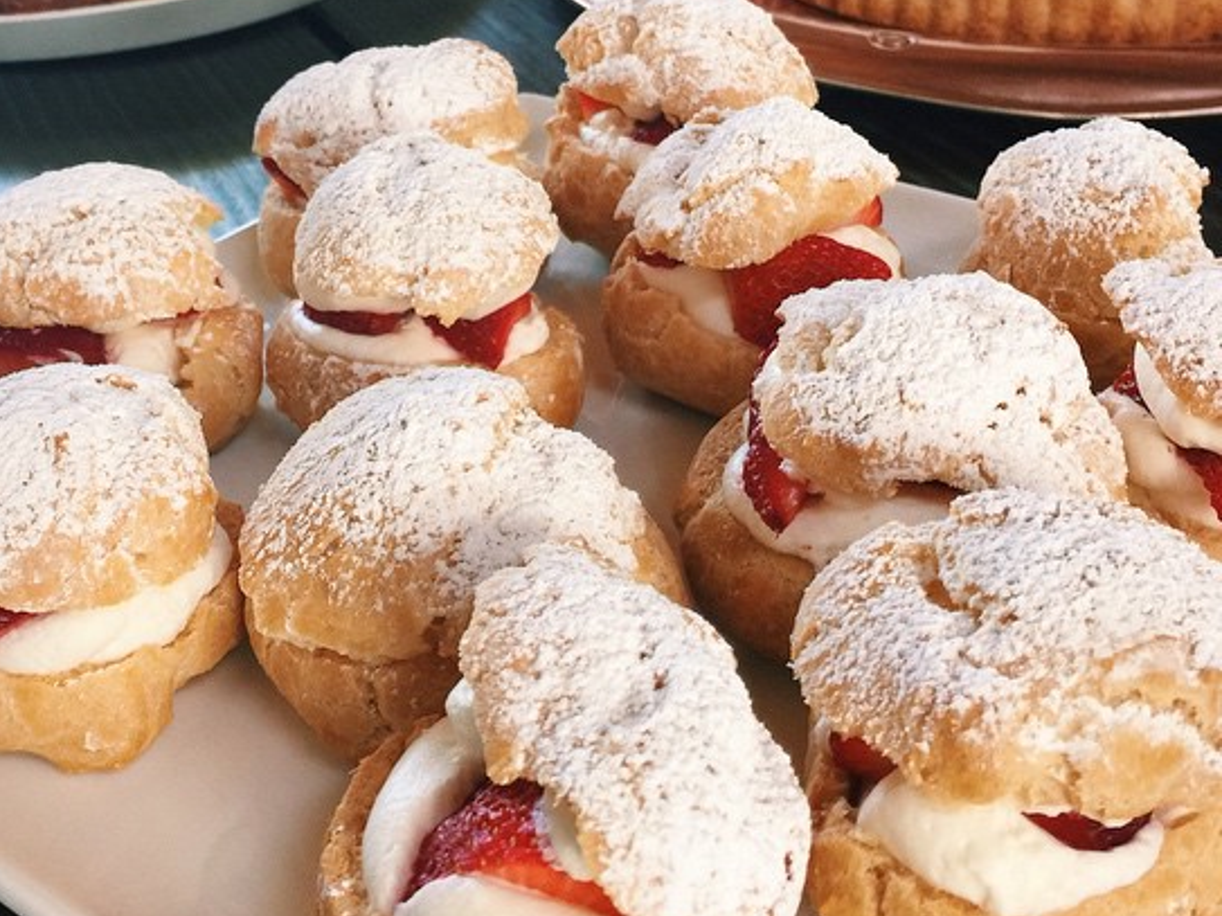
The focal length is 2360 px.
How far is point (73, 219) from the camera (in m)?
0.460
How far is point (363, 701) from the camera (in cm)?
38.0
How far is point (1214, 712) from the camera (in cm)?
32.6
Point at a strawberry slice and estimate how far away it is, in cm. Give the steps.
Location: (502, 849)
Edge pixels: (435, 827), (620, 914)
Apparent size = √((620 − 435)² + (914 − 827)²) = 204 px
Real size ≈ 2.8 cm
Distance = focal length × real size ÷ apparent size = 2360 × 2.8 ÷ 204 = 32.4 cm
